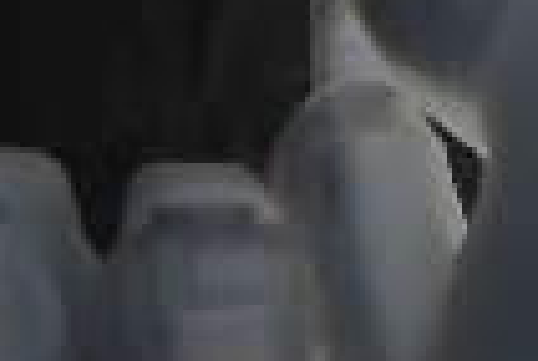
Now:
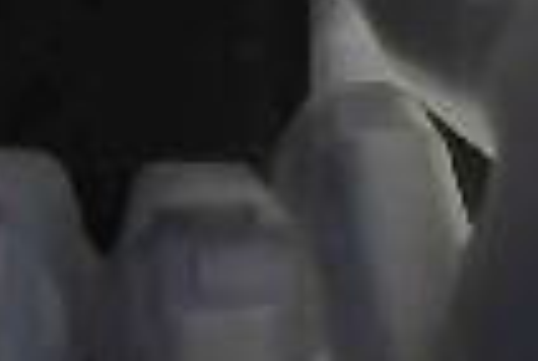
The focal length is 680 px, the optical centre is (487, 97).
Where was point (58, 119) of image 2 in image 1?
out of view
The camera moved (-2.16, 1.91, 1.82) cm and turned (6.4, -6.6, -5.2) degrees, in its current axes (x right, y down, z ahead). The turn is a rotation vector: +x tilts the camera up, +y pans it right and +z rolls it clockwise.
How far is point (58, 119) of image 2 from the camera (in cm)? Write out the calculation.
In image 1: out of view, so can't triangulate
Depth ≈ 48.1 cm
